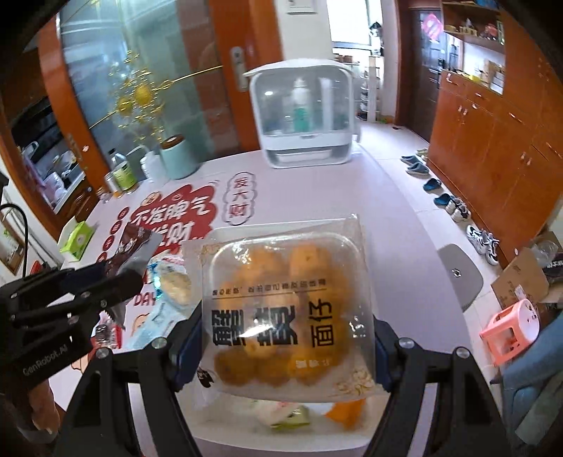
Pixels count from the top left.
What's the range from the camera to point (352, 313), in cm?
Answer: It's about 8 cm away.
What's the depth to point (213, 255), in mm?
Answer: About 108 mm.
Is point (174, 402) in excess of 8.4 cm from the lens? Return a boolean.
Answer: False
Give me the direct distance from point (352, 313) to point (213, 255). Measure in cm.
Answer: Estimated: 7 cm.
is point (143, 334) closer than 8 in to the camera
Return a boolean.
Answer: False
